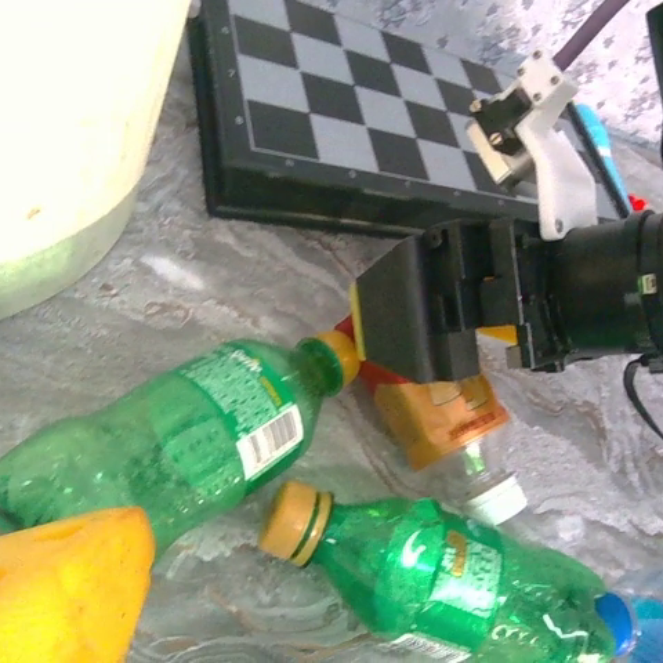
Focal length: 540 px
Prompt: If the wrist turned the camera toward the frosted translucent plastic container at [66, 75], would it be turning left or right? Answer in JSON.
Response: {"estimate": "left"}

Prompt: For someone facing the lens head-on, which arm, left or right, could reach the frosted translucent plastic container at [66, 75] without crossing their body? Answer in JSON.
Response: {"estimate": "right"}

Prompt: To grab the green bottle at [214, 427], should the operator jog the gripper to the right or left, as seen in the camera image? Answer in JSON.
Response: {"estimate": "left"}

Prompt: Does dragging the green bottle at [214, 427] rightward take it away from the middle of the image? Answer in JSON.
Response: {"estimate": "no"}

